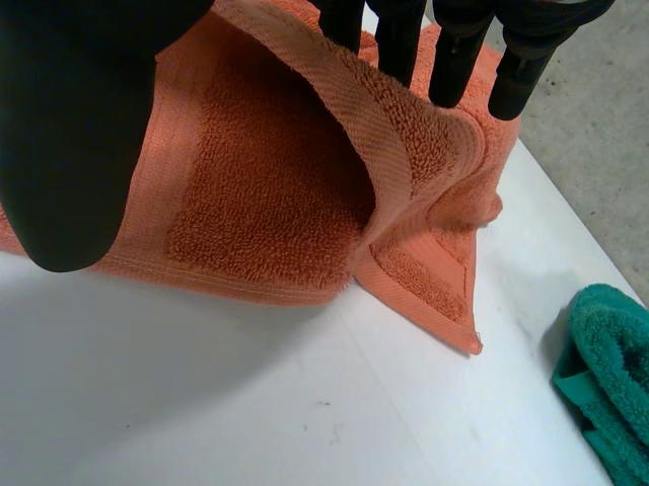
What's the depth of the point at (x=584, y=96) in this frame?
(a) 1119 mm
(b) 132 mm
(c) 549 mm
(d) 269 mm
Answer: c
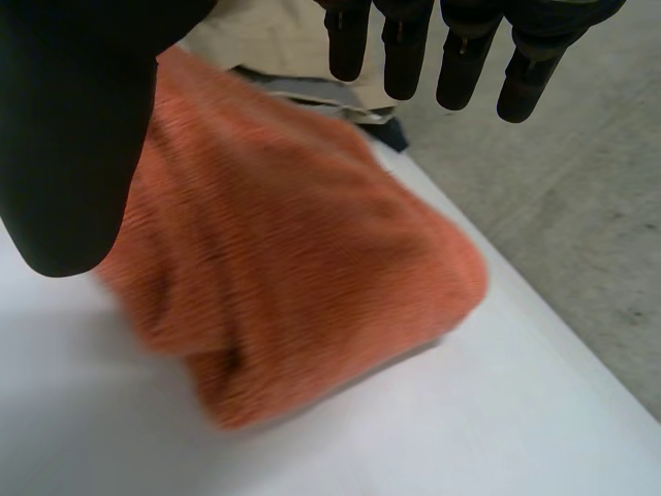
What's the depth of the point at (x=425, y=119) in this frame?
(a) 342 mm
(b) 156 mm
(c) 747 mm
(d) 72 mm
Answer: c
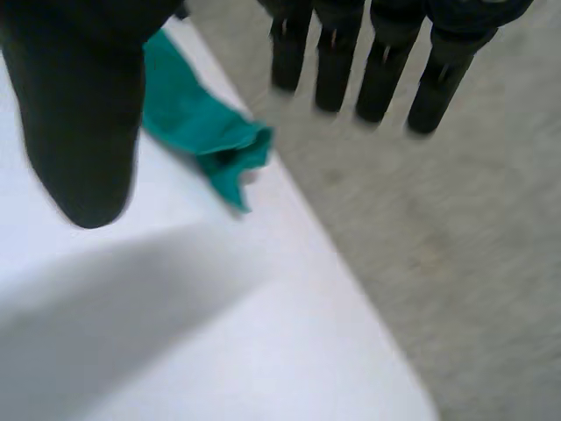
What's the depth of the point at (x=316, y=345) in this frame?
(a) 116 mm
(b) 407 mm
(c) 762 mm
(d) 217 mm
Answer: b
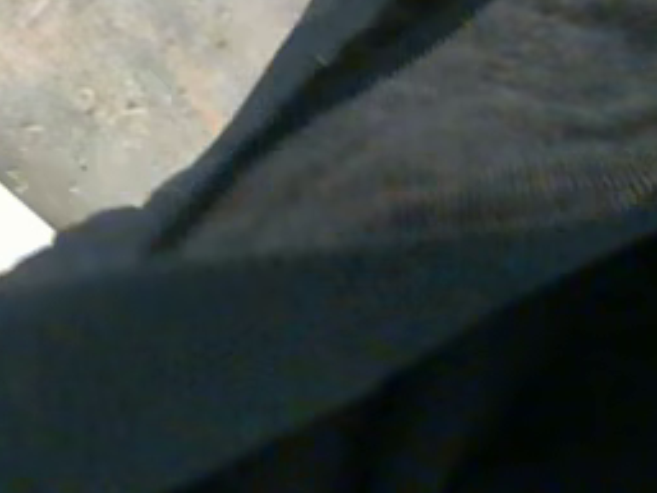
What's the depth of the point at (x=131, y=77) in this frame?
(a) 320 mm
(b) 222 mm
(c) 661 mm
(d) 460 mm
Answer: d
